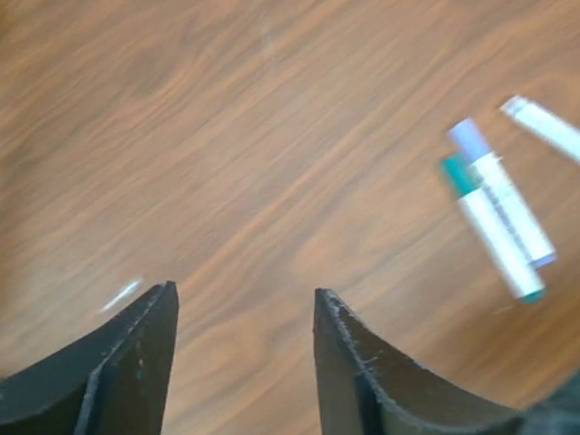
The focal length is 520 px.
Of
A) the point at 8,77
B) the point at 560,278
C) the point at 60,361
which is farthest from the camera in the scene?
the point at 560,278

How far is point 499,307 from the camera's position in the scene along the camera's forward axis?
39.2 centimetres

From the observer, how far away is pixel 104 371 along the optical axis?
0.274 ft

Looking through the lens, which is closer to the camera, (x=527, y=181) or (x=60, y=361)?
(x=60, y=361)

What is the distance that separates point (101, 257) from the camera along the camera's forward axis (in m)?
0.364

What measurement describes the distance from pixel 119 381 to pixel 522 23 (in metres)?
0.424

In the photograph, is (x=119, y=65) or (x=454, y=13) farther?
(x=454, y=13)

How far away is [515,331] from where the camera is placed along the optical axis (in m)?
0.392

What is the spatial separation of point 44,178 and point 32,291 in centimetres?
8.0

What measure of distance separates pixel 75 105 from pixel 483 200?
30.7 centimetres

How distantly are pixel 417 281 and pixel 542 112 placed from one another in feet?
0.532

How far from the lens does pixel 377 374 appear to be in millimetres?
85

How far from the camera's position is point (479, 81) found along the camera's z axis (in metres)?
0.400

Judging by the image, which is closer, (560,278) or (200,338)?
(200,338)

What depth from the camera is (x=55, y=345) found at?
0.357 meters

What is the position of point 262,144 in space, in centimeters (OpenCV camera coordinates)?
(-2.0, -5.4, 38.0)

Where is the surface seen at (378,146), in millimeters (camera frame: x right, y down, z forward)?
(66, -53, 389)

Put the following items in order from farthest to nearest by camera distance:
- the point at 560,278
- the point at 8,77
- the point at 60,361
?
the point at 560,278, the point at 8,77, the point at 60,361

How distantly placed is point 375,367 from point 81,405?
0.153ft

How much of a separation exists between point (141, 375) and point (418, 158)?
32.7 cm

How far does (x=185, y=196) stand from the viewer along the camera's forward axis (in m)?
0.372

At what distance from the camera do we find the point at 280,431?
37.0 centimetres

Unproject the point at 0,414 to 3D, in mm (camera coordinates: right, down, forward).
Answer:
(-35, 24, 60)
